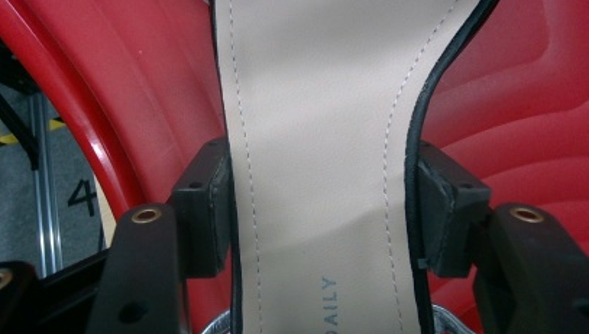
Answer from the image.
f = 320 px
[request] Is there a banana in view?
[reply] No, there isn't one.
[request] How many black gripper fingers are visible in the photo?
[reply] There are two black gripper fingers.
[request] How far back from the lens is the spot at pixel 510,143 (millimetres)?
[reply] 116 mm
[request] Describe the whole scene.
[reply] A flat beige item with stitched lines, a dark edge and the word DAILY sits between the black fingers of a gripper. Behind it is a large, smooth red surface with curved ridges. At the left, a grey floor and a metal rail can be seen.
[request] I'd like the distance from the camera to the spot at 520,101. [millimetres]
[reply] 112 mm
